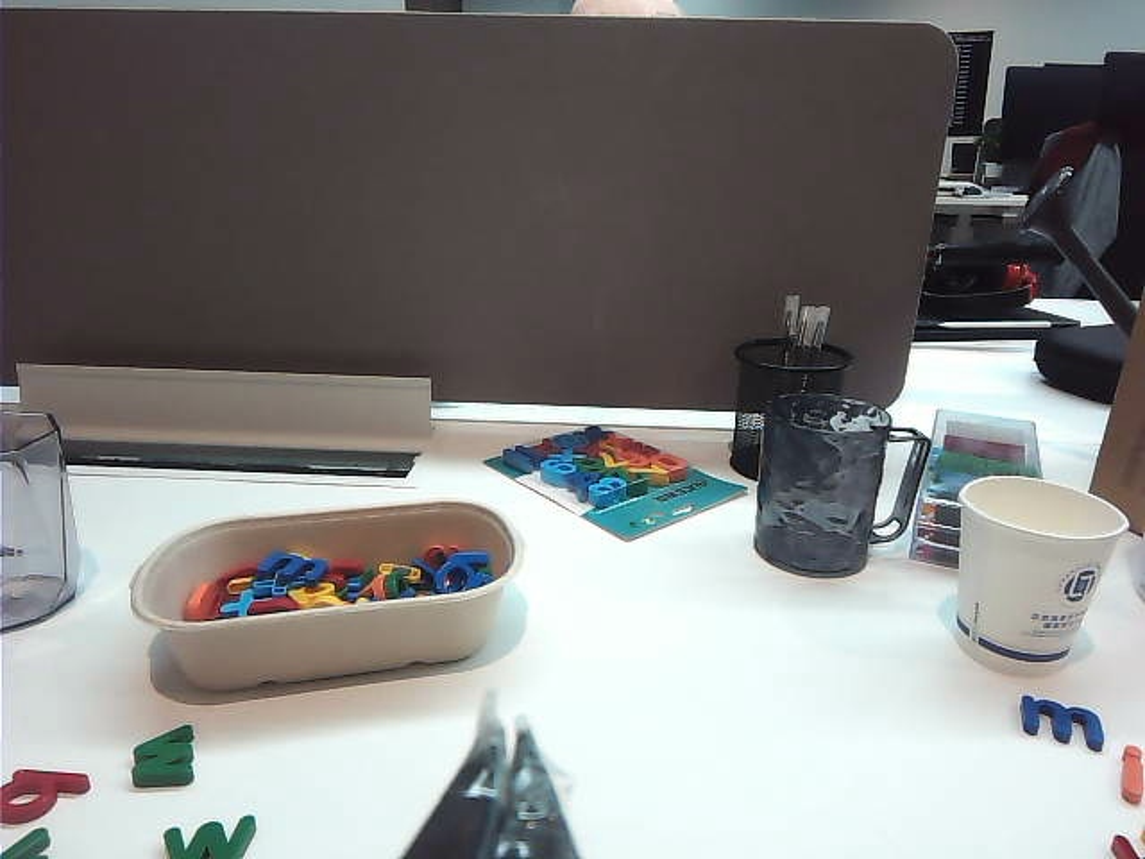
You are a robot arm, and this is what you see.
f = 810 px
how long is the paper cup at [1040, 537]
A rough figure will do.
102 mm.

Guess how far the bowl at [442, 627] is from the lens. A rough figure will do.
399 mm.

